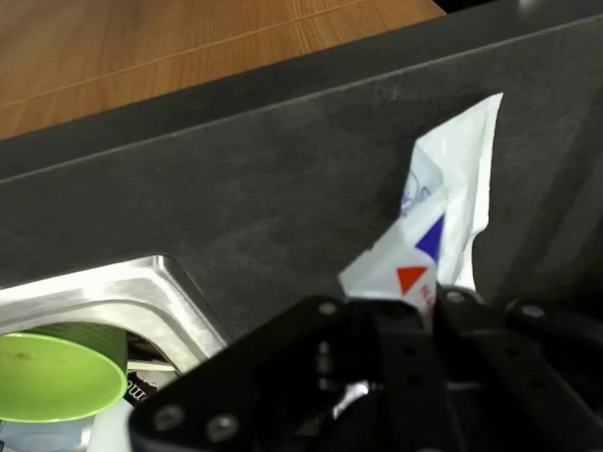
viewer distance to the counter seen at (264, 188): 21.6 cm
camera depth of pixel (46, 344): 38.6 cm
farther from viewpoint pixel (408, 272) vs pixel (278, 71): Pixel (278, 71)
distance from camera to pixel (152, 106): 20.2 cm
